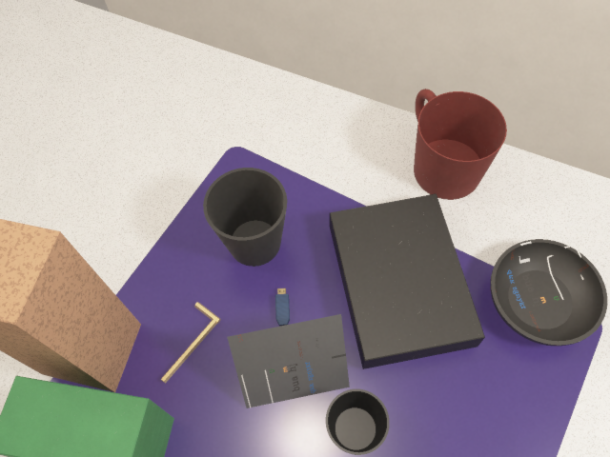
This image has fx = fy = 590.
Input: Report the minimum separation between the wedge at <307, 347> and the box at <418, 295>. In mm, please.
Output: 15
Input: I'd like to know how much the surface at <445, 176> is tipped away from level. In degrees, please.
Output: 86
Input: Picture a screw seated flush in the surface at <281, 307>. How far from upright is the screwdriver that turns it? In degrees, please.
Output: 2
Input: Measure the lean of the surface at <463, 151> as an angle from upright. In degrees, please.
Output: 90
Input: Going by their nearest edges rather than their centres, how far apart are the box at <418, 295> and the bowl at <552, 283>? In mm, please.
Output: 20
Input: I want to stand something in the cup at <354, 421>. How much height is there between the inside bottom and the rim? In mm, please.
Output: 38
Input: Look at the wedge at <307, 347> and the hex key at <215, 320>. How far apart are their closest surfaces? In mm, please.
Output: 41
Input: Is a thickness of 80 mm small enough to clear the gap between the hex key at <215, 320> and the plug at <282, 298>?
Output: Nope.
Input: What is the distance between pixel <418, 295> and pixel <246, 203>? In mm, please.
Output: 191
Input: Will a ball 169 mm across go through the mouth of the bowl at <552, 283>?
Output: Nope.
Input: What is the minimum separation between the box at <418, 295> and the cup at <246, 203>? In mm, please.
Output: 47
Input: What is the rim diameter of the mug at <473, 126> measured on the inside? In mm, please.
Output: 82
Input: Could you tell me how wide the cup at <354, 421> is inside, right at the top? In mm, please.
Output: 49
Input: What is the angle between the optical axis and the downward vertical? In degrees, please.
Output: 28
